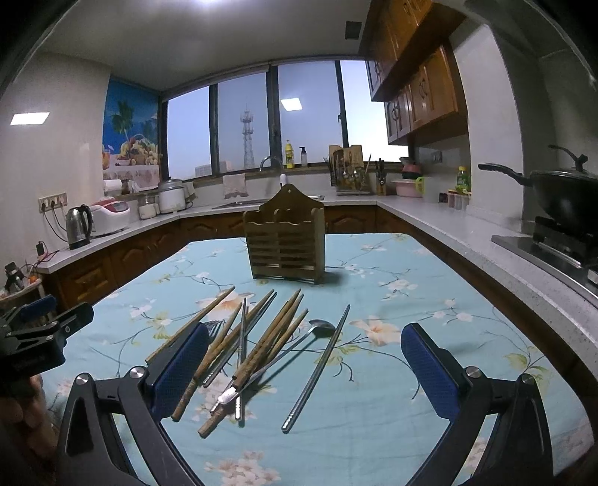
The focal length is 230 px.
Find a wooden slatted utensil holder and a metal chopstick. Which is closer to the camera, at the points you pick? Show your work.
Wooden slatted utensil holder: pixel (286, 243), depth ≈ 40.3 cm
Metal chopstick: pixel (318, 370), depth ≈ 21.1 cm
Compare the depths: 21.1 < 40.3
Closer to the camera: metal chopstick
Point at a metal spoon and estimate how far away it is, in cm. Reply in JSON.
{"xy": [321, 324], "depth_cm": 27.2}
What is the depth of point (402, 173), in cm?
153.6
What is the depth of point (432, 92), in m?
0.772
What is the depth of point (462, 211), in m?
0.821
